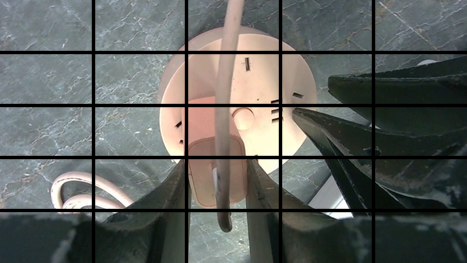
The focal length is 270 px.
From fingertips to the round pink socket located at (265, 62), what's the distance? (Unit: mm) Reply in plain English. approx 62mm
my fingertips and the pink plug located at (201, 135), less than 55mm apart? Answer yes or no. yes
